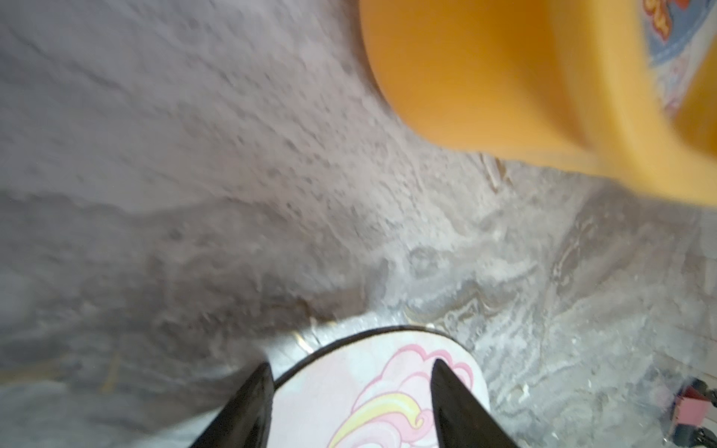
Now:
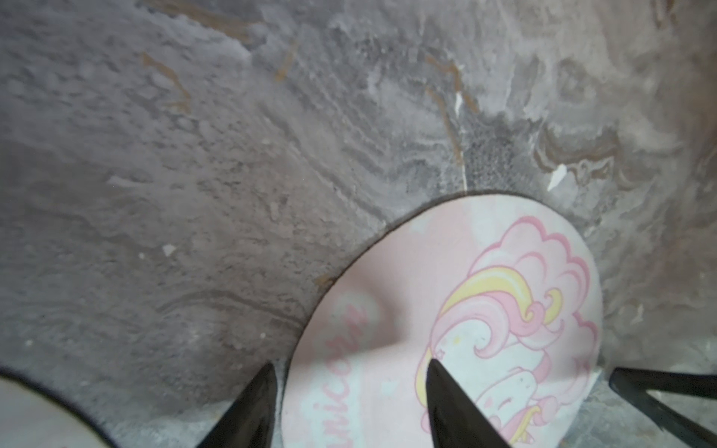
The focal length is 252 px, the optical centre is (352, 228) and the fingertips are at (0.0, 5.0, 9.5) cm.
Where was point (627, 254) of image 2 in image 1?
[505, 357]
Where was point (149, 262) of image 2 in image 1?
out of view
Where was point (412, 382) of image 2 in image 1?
out of view
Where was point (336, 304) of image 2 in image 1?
out of view
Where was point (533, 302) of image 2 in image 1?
[421, 410]
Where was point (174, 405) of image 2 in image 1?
out of view
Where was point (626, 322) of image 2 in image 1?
[515, 403]
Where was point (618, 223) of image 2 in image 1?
[492, 340]
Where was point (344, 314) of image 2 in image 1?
out of view
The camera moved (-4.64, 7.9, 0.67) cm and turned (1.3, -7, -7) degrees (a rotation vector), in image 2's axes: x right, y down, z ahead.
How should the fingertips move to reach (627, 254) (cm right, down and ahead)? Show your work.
Same point in image 1: (505, 357)
Lens distortion: small
With the camera's turn undone = (505, 357) rotated by (-1.3, 7, 7) degrees = (533, 397)
Shift in y = 397 - 254 = 143 px
Pixels from centre = 397 - 228 = 169 px
Depth = (focal length * move down - pixels from centre * move ahead) / shift = (252 * 7.9 - 169 * 0.67) / 143 = (1990.8 - 113.23) / 143 = 1877.57 / 143 = 13.1 cm
Right of the camera ~ 14.4 cm
Down from the camera ~ 1.2 cm
From the fingertips = (right, down, depth) - fingertips = (14.4, 1.2, 13.1) - (0.0, 5.0, 9.5) = (14.4, -3.8, 3.6) cm
Between the fingers? no
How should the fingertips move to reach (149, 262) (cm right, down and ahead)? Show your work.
Same point in image 1: out of view, so can't triangulate
Depth by eye ~ 7.5 cm
Right of the camera = (x - centre x) * depth / focal length = (149 - 352) * 7.5 / 252 = -6.0 cm
Down from the camera = (y - centre y) * depth / focal length = (262 - 228) * 7.5 / 252 = 1.0 cm
From the fingertips = (right, down, depth) - fingertips = (-6.0, 1.0, 7.5) - (0.0, 5.0, 9.5) = (-6.0, -4.0, -2.0) cm
Between the fingers? no
